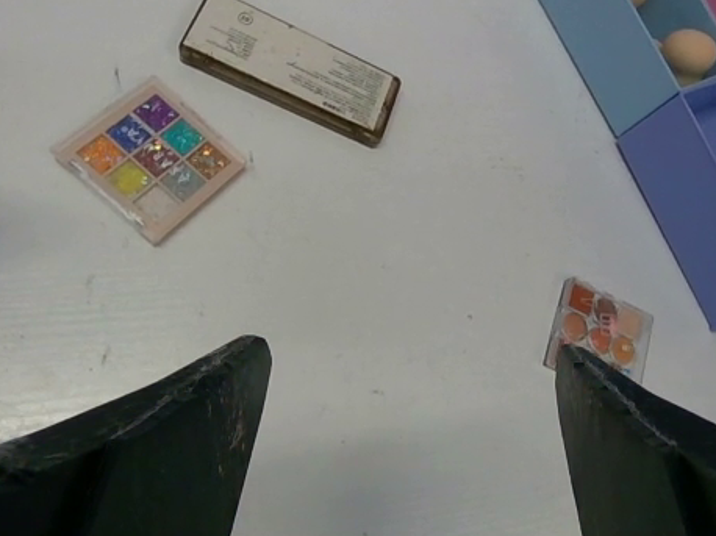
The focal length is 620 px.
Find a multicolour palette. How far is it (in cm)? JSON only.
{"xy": [146, 155], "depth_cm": 33.4}
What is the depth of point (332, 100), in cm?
38.1
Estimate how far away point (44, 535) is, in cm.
6.7
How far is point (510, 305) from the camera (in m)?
0.40
